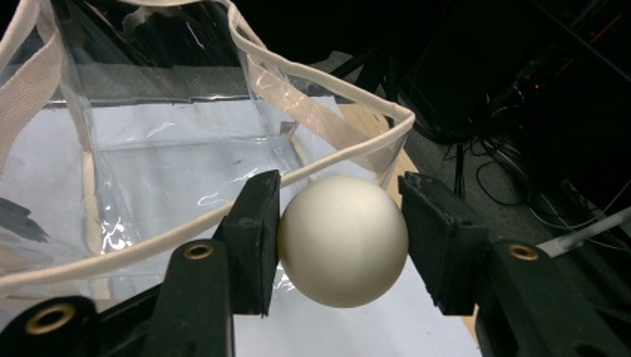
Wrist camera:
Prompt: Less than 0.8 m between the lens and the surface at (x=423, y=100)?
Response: Nope

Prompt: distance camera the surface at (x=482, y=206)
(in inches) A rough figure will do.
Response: 55 in, roughly.

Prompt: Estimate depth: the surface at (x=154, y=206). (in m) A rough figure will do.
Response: 0.34 m.

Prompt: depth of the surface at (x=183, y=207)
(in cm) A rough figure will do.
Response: Looks like 34 cm.

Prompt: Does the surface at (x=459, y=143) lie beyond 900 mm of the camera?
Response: Yep

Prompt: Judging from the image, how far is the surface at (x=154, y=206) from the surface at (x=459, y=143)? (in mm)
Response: roughly 1546 mm

